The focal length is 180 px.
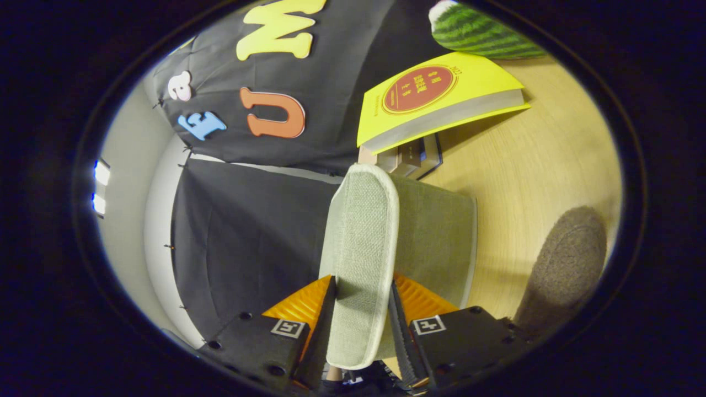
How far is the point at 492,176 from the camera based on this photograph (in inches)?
7.08

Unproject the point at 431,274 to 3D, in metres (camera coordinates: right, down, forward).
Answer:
(0.068, 0.079, 0.143)

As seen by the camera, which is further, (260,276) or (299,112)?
(260,276)

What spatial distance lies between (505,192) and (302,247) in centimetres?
104.8

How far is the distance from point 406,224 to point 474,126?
0.230 meters

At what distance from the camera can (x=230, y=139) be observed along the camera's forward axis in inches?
31.85

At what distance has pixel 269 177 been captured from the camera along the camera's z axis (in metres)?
1.018

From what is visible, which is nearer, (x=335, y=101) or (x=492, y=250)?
(x=492, y=250)

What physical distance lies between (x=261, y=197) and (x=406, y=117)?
3.430 ft

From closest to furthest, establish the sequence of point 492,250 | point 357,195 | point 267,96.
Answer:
point 357,195, point 492,250, point 267,96

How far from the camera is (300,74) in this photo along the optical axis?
1.307 feet

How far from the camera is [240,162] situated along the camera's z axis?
1.053 m

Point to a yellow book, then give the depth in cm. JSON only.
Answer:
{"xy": [436, 102], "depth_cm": 17.5}

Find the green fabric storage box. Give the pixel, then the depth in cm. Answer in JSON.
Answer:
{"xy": [436, 242], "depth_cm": 15.2}

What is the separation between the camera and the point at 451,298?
14.9 cm

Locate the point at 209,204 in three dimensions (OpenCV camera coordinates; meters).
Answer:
(-1.058, 0.031, 0.932)

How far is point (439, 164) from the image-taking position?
291 millimetres

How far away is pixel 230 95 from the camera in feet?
1.540

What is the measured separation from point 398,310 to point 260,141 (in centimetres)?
102.6
